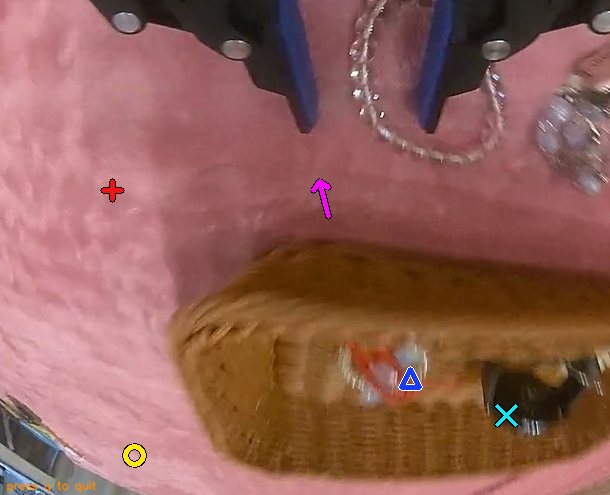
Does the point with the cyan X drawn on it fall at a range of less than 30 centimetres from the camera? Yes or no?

Yes.

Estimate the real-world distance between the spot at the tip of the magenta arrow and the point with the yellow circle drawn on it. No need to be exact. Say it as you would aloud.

Sixty-four centimetres.

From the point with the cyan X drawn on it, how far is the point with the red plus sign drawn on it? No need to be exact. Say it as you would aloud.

Twenty-two centimetres.

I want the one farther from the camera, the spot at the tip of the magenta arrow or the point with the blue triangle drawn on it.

The point with the blue triangle drawn on it.

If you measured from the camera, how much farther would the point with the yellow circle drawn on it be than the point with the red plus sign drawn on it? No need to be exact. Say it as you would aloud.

Thirty-eight centimetres.

